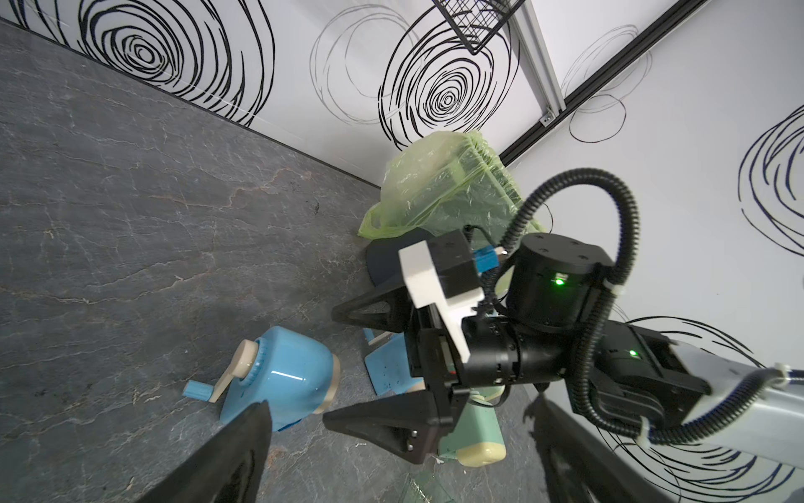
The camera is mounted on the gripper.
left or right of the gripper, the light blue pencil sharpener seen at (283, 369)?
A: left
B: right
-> A
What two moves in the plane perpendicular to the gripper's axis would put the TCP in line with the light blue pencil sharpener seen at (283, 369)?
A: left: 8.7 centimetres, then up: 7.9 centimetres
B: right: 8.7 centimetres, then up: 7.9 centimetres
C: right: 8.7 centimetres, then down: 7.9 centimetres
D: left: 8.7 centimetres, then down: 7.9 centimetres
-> D
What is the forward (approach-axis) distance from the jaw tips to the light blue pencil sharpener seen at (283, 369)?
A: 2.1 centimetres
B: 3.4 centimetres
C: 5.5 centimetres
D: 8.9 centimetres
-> D
